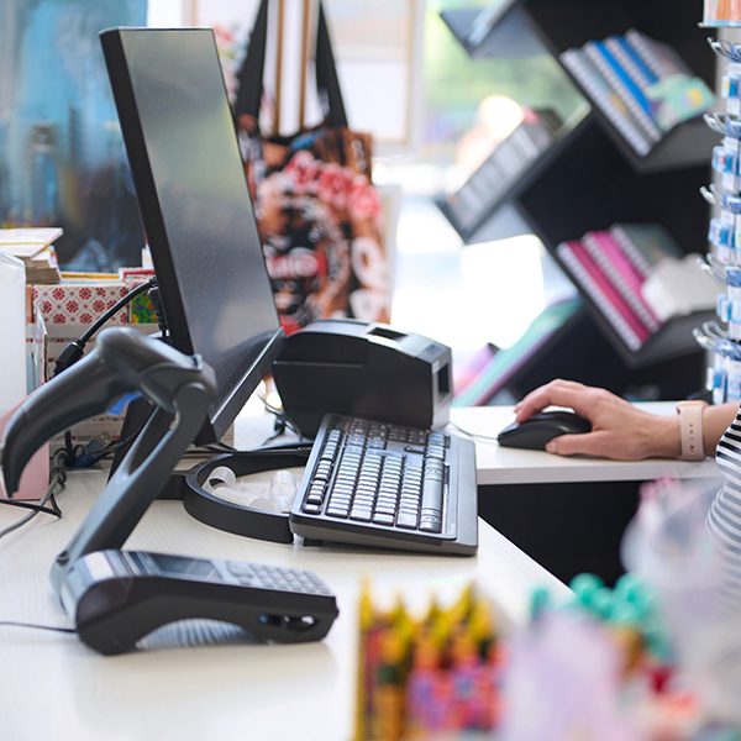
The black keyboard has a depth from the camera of 3.8 ft.
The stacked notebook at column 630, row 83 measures 0.5 ft across.
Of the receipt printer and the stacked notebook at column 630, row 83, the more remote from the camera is the stacked notebook.
